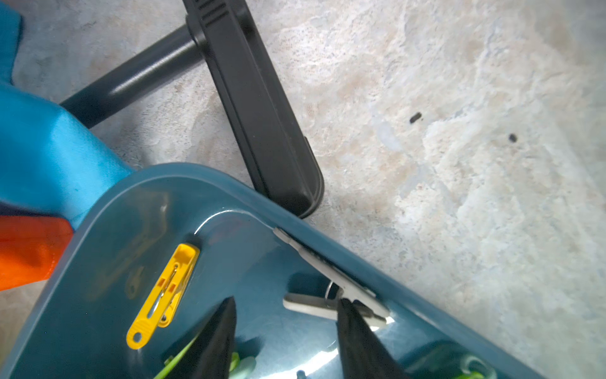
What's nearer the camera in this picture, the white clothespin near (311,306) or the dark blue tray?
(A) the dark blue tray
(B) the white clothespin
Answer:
(A)
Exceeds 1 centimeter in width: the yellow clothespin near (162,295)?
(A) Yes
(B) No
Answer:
(A)
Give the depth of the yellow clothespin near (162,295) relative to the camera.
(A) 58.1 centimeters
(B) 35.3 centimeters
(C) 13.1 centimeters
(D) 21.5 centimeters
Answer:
(C)
